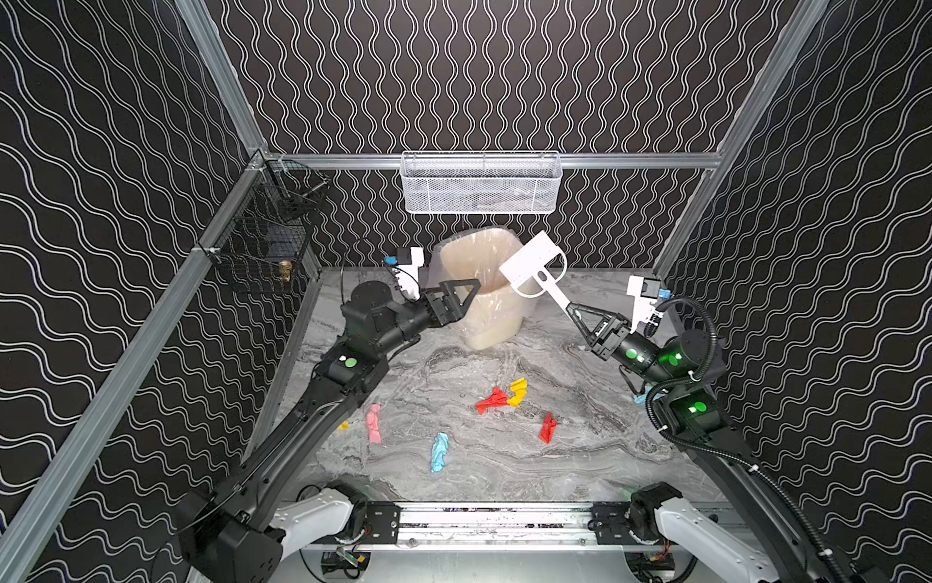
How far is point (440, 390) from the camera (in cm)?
95.9
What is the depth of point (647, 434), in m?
0.882
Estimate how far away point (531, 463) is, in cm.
84.5
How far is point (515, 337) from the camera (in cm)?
106.2
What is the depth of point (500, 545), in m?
0.750
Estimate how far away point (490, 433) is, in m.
0.885
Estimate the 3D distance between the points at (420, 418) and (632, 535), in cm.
52.2
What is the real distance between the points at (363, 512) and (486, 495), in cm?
26.9
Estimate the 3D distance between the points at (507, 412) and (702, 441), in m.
0.484
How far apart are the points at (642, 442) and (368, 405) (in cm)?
67.9
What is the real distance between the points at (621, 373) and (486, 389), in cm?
42.7
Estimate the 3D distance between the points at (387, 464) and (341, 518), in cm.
22.4
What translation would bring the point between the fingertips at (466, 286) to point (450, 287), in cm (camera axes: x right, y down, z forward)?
-2.5, 0.8, -9.1
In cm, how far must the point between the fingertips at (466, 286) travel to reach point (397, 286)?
13.2
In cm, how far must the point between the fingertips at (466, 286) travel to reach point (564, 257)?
18.2
